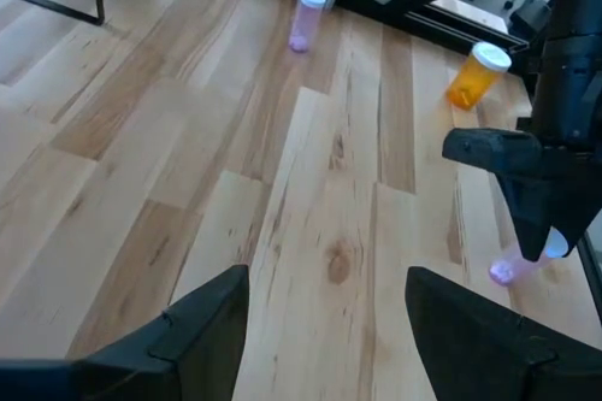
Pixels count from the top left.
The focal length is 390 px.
range to the pink bottle seen at (306, 25) from gripper tips - 15.8 inches
remaining stroke from the fingertips to the orange bottle seen at (488, 63) - 14.8 inches
Image up/down needed from the gripper axis for the orange bottle seen at (488, 63) - up
the orange bottle seen at (488, 63) left-right offset relative to the gripper - 7.9 inches to the right
